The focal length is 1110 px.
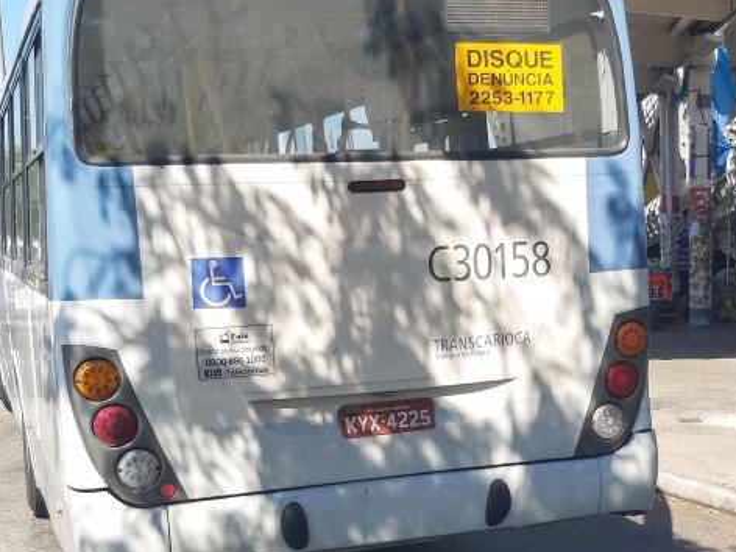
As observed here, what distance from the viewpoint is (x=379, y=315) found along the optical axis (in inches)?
189

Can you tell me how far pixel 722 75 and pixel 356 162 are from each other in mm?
16651

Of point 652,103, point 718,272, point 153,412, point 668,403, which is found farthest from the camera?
point 652,103

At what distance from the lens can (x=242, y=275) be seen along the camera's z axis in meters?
4.59

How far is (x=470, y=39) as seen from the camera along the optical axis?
16.5 feet

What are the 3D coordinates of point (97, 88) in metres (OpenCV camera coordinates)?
(-1.12, -0.78, 4.56)

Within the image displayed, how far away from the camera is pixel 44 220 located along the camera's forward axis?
15.7 feet

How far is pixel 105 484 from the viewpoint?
437 centimetres

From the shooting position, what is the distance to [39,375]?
5366 millimetres

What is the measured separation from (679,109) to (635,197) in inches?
813

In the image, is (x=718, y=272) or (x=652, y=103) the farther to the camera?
(x=652, y=103)

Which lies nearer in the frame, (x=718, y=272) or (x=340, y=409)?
(x=340, y=409)

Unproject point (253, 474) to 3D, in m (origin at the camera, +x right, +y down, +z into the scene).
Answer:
(-0.47, 0.82, 4.55)

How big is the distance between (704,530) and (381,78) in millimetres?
3888

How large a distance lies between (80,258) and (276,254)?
2.63 feet

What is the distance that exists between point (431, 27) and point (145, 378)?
2.01 metres

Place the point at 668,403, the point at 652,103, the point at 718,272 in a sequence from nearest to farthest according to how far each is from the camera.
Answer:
the point at 668,403
the point at 718,272
the point at 652,103

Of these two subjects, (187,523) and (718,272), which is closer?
(187,523)

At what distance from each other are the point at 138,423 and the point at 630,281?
2.34 meters

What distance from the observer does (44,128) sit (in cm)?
459

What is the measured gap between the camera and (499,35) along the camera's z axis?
5078 millimetres

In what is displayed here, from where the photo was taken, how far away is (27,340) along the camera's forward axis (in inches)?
242

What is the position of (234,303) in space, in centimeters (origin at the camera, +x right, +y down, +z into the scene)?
(-55, 11, 456)
